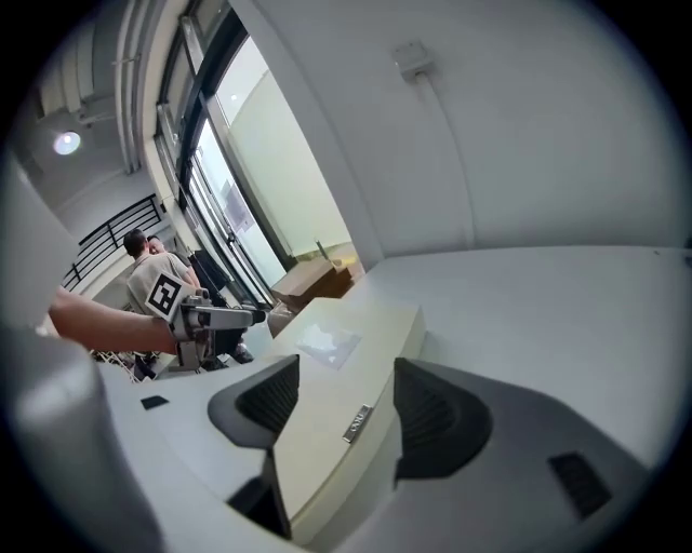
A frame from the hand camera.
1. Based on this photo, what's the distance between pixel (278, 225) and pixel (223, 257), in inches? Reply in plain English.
Pixel (278, 225) and pixel (223, 257) sit about 62.4 inches from each other.
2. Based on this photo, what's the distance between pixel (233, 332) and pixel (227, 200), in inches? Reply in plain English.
Pixel (233, 332) and pixel (227, 200) sit about 67.1 inches from each other.
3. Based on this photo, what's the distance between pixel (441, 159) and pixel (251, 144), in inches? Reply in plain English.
Pixel (441, 159) and pixel (251, 144) sit about 49.3 inches from each other.
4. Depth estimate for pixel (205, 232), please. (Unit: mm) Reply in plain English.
The range from the camera to pixel (205, 232) is 1951 millimeters.
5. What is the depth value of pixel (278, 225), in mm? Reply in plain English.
The camera sees pixel (278, 225) at a depth of 1233 millimeters.
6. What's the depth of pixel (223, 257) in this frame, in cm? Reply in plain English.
Pixel (223, 257) has a depth from the camera of 211.8 centimeters.
